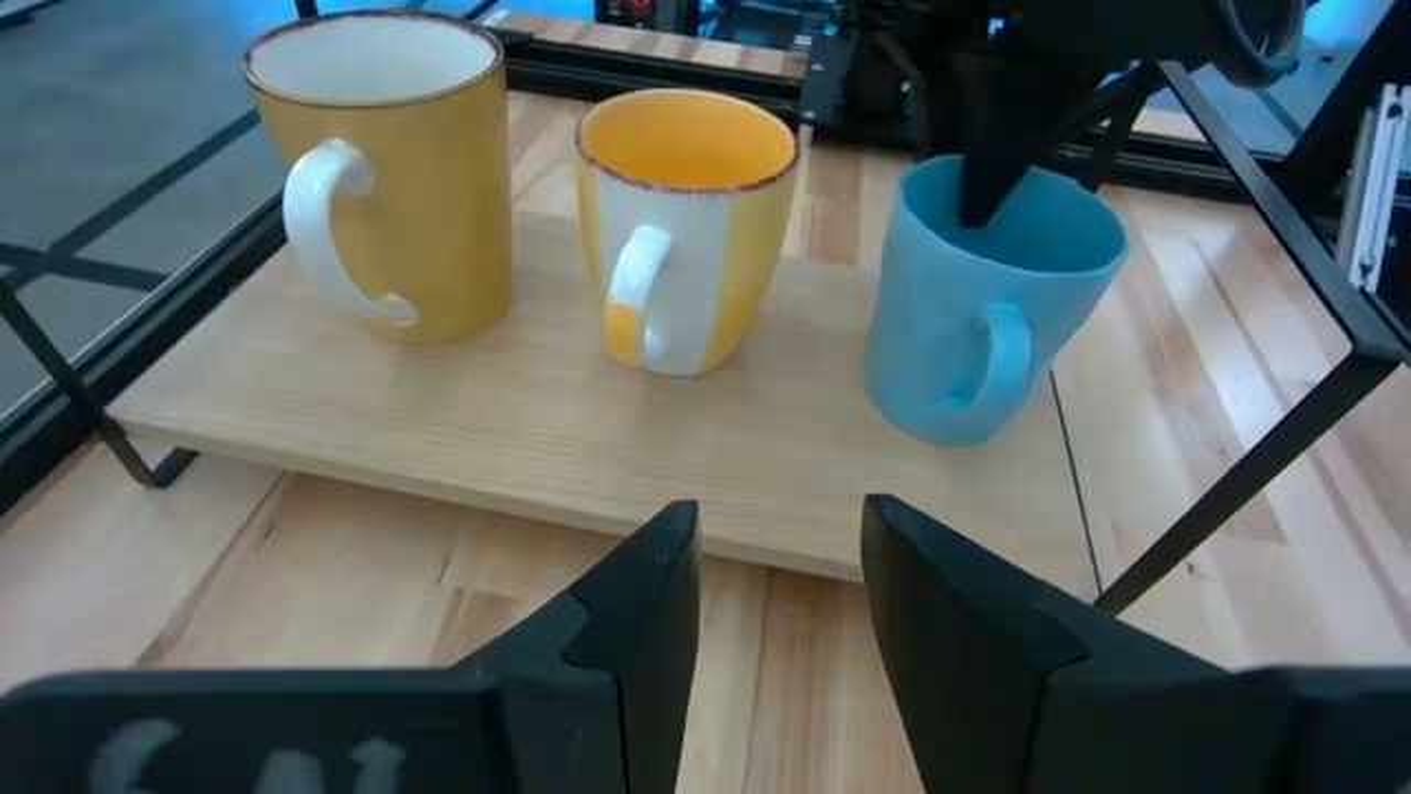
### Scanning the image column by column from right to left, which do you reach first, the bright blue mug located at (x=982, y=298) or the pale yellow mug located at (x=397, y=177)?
The bright blue mug.

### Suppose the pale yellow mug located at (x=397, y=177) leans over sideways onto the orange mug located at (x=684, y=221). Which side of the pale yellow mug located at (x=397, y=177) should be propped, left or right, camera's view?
Right.

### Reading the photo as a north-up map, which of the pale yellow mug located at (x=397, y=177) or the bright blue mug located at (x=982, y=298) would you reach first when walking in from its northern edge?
The pale yellow mug.

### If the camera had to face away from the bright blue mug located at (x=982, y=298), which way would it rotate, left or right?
Left.

